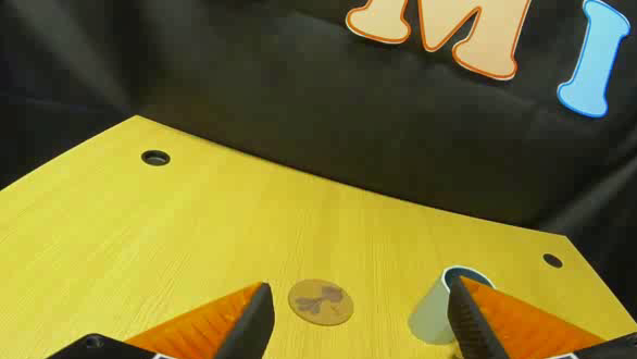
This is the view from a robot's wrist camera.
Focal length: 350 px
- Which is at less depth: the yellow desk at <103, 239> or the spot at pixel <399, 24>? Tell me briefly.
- Going with the yellow desk at <103, 239>.
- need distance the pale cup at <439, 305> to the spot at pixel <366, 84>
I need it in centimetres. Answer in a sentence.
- They're about 42.5 cm apart.
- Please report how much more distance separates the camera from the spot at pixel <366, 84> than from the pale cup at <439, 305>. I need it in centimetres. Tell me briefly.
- 23.0 cm.
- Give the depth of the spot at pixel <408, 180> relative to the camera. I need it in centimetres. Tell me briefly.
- 68.9 cm or so.
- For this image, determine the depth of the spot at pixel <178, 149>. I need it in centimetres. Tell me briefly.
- Roughly 61.7 cm from the viewpoint.
